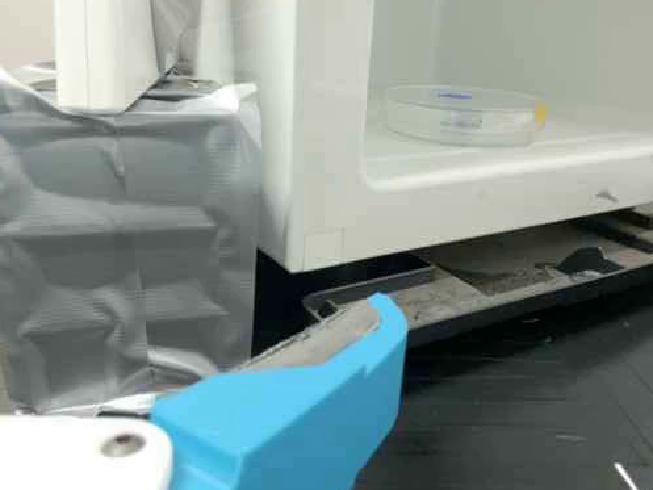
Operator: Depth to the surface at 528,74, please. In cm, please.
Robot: around 49.3 centimeters
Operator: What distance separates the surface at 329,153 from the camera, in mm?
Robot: around 215 millimeters
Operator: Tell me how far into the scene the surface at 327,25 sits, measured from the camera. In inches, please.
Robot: around 7.7 inches
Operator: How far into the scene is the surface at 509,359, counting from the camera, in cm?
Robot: around 26.1 centimeters
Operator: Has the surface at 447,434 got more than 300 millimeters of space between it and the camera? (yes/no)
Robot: no
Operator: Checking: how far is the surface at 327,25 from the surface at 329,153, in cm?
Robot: around 4.5 centimeters
